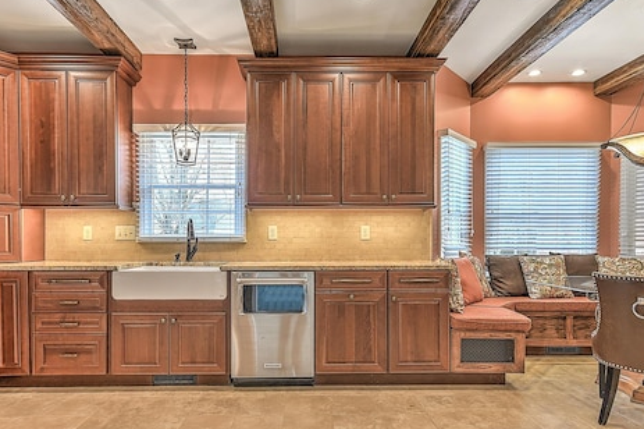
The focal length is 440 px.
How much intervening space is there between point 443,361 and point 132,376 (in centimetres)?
228

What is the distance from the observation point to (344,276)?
3.22m

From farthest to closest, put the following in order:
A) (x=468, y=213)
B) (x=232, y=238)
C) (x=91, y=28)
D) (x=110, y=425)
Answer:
(x=468, y=213), (x=232, y=238), (x=91, y=28), (x=110, y=425)

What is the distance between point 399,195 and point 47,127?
2.78 m

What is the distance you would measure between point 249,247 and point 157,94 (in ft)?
5.06

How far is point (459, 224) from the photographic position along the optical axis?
4.48 meters

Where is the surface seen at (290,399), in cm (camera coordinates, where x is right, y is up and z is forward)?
(-22, -126, 293)

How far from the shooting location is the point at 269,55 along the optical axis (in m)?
3.56

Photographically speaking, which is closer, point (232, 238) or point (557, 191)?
point (232, 238)

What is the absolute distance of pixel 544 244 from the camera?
4.71m

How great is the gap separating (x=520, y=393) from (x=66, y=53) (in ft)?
14.1

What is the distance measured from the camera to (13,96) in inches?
133

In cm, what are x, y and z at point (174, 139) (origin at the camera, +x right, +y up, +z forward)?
(-124, 61, 373)

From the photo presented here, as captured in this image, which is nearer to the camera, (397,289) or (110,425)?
(110,425)

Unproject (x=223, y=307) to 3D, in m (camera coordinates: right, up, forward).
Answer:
(-0.72, -0.67, 3.15)

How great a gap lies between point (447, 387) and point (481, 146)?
259 centimetres

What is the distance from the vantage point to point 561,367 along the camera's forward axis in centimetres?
375

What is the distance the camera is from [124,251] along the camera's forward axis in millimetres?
3733

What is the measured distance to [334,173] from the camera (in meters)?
3.54

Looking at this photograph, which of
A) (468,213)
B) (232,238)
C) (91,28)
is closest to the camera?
(91,28)

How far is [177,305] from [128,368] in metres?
0.57

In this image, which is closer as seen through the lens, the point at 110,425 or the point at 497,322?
the point at 110,425

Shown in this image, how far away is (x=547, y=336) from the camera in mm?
4075
